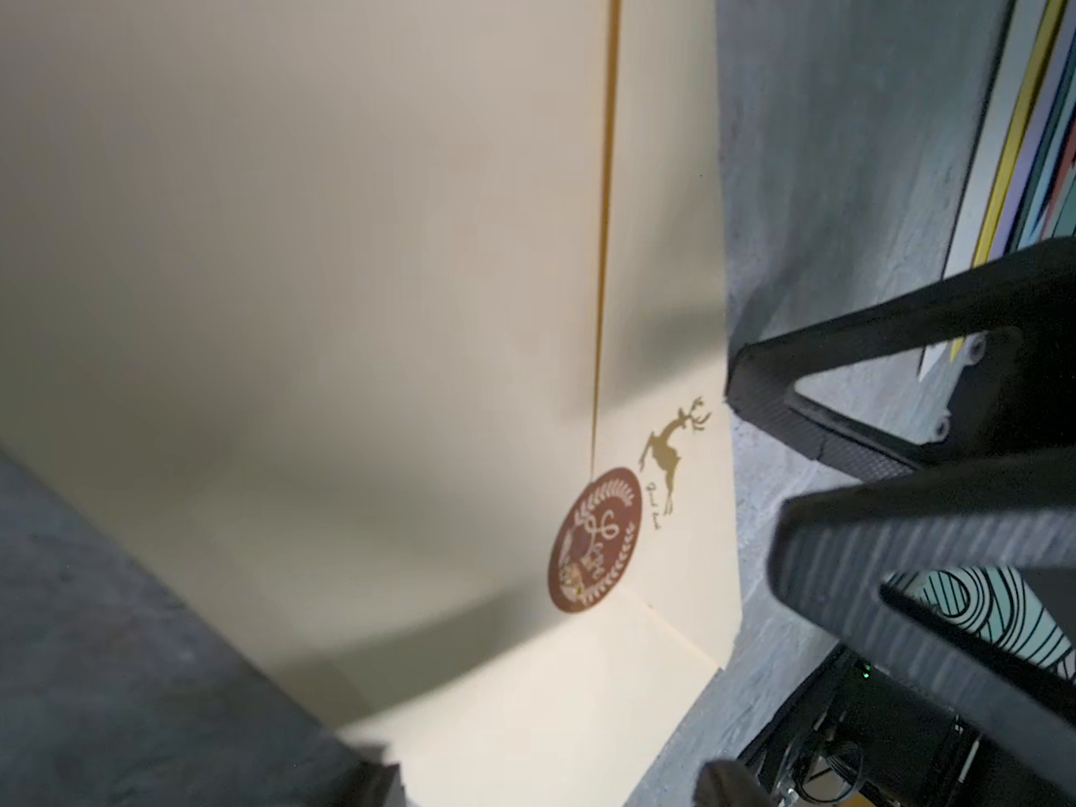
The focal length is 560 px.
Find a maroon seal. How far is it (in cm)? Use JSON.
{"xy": [599, 530], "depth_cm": 12.1}
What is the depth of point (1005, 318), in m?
0.125
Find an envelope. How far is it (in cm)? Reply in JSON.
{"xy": [289, 237], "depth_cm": 6.0}
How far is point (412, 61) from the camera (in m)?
0.062
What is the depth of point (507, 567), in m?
0.104
